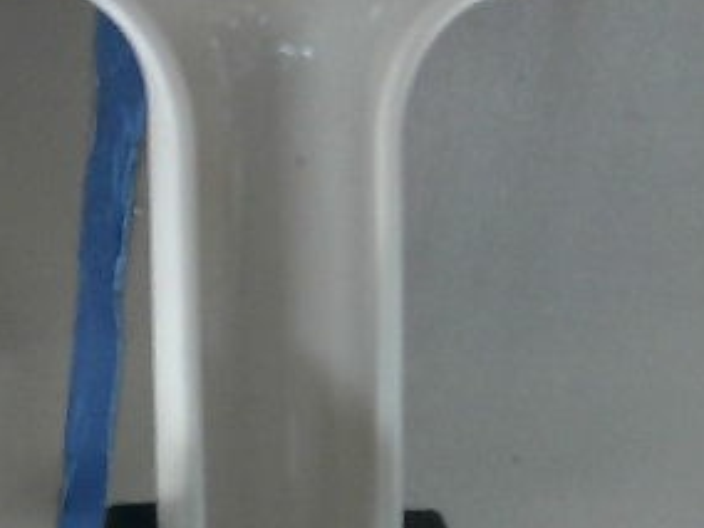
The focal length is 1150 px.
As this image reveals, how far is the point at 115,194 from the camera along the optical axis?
8.54 inches

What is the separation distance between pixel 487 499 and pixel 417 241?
0.203 ft

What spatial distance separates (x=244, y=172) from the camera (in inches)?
5.42

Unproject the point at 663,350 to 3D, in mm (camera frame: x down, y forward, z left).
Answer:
(20, 270, -69)

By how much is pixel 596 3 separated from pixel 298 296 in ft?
0.440

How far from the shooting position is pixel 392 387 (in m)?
0.142

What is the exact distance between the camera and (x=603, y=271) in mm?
261

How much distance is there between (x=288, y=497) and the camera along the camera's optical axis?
0.457 feet

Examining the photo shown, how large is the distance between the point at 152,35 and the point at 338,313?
0.040 m

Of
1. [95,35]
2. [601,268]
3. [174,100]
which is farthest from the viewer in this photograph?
[601,268]

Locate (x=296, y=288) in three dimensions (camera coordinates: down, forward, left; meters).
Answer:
(0.003, 0.139, 0.007)

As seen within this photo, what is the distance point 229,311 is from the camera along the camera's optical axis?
5.42 inches

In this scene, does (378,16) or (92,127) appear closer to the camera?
(378,16)

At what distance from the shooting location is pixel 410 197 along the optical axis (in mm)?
240

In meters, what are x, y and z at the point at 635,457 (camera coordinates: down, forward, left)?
(0.044, 0.271, -0.064)

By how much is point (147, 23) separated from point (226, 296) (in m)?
0.033

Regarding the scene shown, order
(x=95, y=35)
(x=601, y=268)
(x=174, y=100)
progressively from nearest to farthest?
(x=174, y=100) < (x=95, y=35) < (x=601, y=268)

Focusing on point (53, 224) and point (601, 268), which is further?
point (601, 268)

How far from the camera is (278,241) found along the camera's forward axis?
13.8 cm

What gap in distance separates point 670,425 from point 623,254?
43 millimetres

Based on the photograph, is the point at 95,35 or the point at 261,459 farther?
the point at 95,35

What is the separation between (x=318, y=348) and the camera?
0.456 ft
